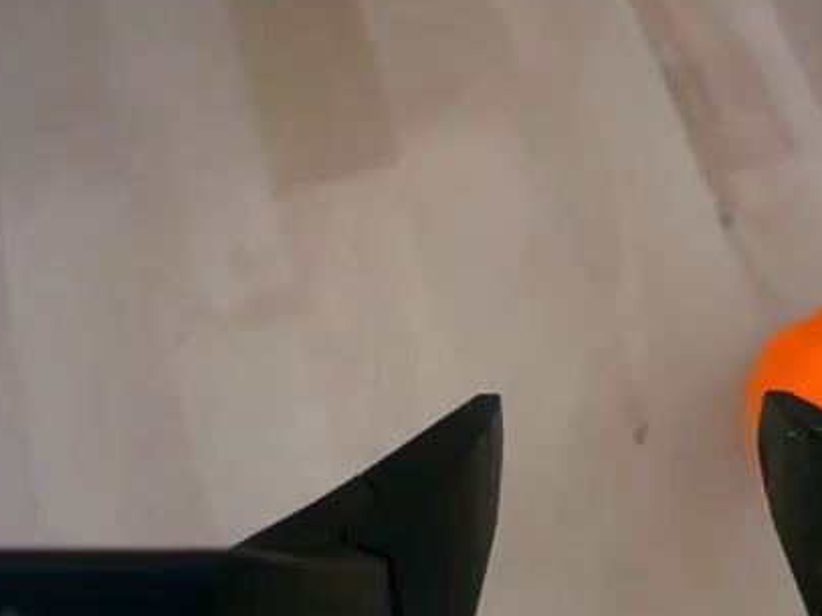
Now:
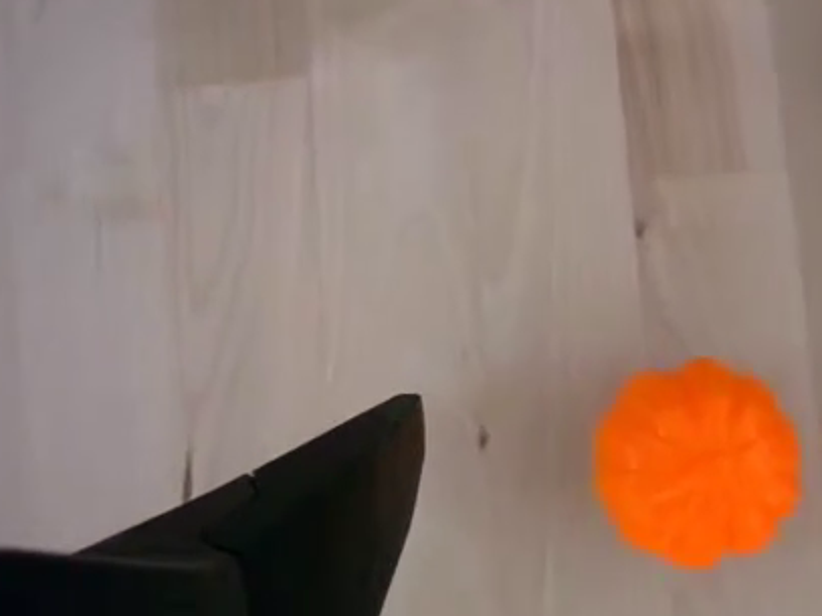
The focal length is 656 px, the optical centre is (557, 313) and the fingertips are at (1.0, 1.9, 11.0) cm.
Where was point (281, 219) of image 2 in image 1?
[406, 283]
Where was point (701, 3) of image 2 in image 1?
[721, 29]
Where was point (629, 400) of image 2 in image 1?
[772, 359]
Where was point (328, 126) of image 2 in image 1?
[429, 197]
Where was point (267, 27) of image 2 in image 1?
[357, 128]
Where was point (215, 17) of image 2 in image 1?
[310, 130]
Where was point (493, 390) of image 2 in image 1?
[638, 388]
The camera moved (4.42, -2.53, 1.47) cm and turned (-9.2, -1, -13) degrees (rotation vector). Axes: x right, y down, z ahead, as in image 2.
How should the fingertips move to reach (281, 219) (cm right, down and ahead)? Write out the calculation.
Same point in image 1: (406, 283)
Lens distortion: small
With the camera's turn undone = (406, 283) rotated by (9.2, 1, 13) degrees = (437, 144)
Disparity in x = 437 - 281 = 156 px
Pixels from centre = 437 - 557 = -120 px
Depth = (focal length × move right - pixels from centre × move ahead) / disparity = (656 × 4.42 - (-120) × 1.47) / 156 = (2899.52 - (-176.4)) / 156 = 3075.92 / 156 = 19.7 cm
Right of the camera = (x - centre x) × depth / focal length = (281 - 557) × 19.7 / 656 = -8.3 cm
Down from the camera = (y - centre y) × depth / focal length = (219 - 313) × 19.7 / 656 = -2.8 cm
From the fingertips = (right, down, depth) - fingertips = (-8.3, -2.8, 19.7) - (1.0, 1.9, 11.0) = (-9.3, -4.7, 8.7) cm
Would closing now pinch that exact spot? no
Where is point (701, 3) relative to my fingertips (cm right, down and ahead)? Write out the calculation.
Same point in image 1: (721, 29)
Lens distortion: small
With the camera's turn undone = (721, 29) rotated by (9.2, 1, 13) degrees = (825, -56)
Disparity in x = 825 - 701 = 124 px
Pixels from centre = 825 - 557 = 268 px
Depth = (focal length × move right - pixels from centre × move ahead) / disparity = (656 × 4.42 - 268 × 1.47) / 124 = (2899.52 - 393.96) / 124 = 2505.56 / 124 = 20.2 cm
Right of the camera = (x - centre x) × depth / focal length = (701 - 557) × 20.2 / 656 = 4.4 cm
Down from the camera = (y - centre y) × depth / focal length = (3 - 313) × 20.2 / 656 = -9.5 cm
From the fingertips = (right, down, depth) - fingertips = (4.4, -9.5, 20.2) - (1.0, 1.9, 11.0) = (3.4, -11.4, 9.2) cm
Would closing now pinch that exact spot? no
